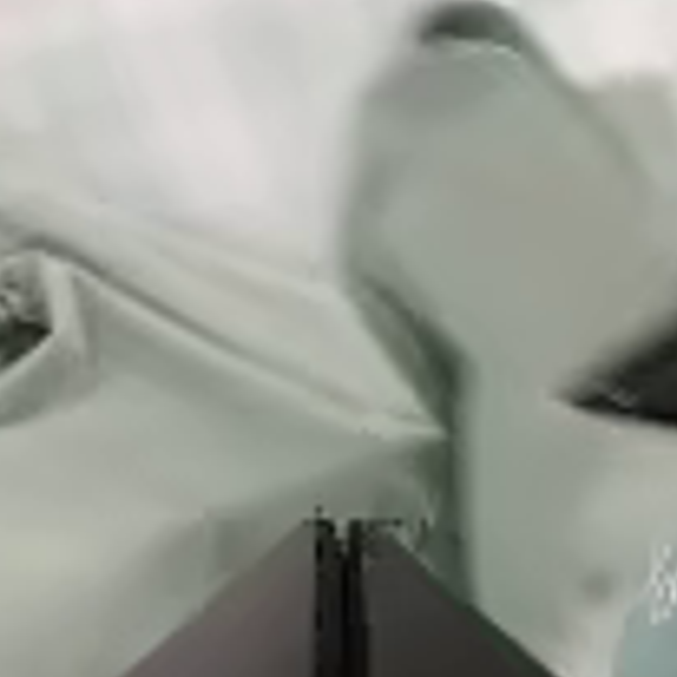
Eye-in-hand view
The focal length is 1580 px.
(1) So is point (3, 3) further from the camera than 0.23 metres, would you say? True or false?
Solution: true
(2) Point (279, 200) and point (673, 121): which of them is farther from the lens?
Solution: point (673, 121)
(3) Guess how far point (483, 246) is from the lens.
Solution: about 0.64 metres
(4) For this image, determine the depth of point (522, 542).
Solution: about 0.62 metres
